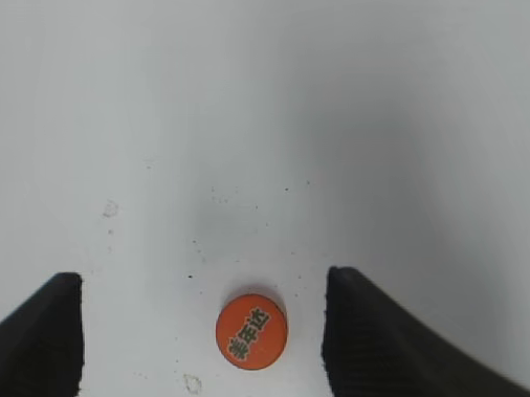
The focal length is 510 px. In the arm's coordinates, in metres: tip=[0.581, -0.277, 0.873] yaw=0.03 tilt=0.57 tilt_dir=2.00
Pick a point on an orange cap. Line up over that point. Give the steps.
Orange cap: at (250, 324)
Where the gripper would land: (256, 282)
Error right in the picture ~ 0.000 m
Error up in the picture ~ -0.015 m
Picture right, in the arm's axes = (cos(yaw), sin(yaw)) = (cos(0.03), sin(0.03)) = (1.000, 0.030)
Picture up, in the arm's axes = (-sin(yaw), cos(yaw)) = (-0.030, 1.000)
Move = error right * picture right + error up * picture up = 0.000 * (1.000, 0.030) + (-0.015) * (-0.030, 1.000) = (0.000, -0.015) m
Goal = tip + move = (0.581, -0.277) + (0.000, -0.015) = (0.581, -0.292) m
Length of the move = sqrt(0.000**2 + (-0.015)**2) = 0.015 m
Lined up to begin with (within 0.02 m)? 0.015 < 0.02, so yes
